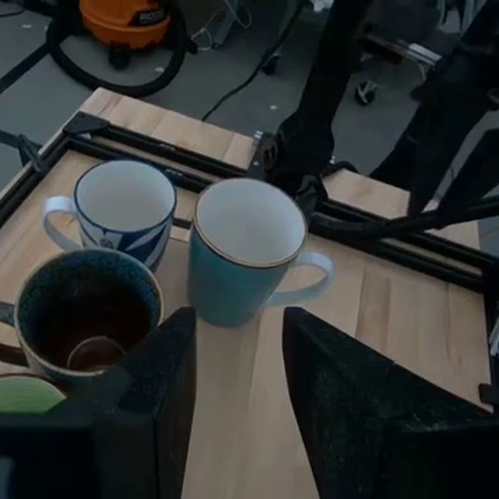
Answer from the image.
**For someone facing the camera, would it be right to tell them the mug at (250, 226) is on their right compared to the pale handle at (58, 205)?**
No

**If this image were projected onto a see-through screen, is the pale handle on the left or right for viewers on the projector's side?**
Left

